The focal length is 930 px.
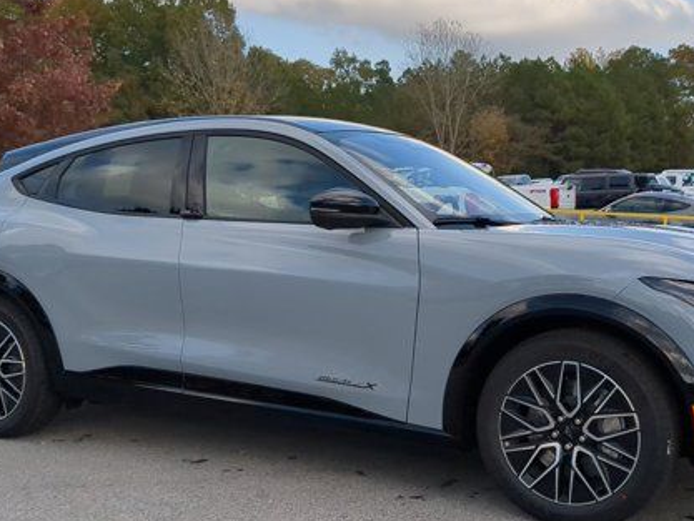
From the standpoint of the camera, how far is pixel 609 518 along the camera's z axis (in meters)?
3.61

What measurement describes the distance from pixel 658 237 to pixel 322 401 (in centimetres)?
162

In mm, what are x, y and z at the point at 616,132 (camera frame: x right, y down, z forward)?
(22258, -10571, 76877)

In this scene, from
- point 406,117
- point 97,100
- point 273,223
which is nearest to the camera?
point 273,223

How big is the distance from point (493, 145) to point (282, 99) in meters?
14.9

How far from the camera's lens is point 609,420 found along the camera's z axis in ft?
11.8

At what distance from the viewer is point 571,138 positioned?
7426 centimetres

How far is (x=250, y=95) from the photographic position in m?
47.8

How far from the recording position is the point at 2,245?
5.03 meters

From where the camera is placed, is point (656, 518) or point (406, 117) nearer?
point (656, 518)

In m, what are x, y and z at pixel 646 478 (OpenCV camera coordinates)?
(1.15, 0.84, 3.50)

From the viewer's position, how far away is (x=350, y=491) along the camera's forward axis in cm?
424

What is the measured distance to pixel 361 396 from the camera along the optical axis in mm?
4021

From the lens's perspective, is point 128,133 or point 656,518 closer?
point 656,518

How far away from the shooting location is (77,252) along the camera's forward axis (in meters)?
4.79

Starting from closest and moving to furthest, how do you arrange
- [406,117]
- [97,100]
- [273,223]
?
[273,223]
[97,100]
[406,117]

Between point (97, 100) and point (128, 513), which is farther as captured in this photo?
point (97, 100)

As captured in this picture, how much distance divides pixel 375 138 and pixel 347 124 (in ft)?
0.68

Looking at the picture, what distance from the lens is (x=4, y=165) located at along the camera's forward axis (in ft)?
17.8

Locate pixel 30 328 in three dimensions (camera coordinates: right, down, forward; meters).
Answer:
(-1.65, 0.36, 4.96)

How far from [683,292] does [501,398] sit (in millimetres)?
827

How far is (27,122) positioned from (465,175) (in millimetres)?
17578

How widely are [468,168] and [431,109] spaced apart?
55.7 m
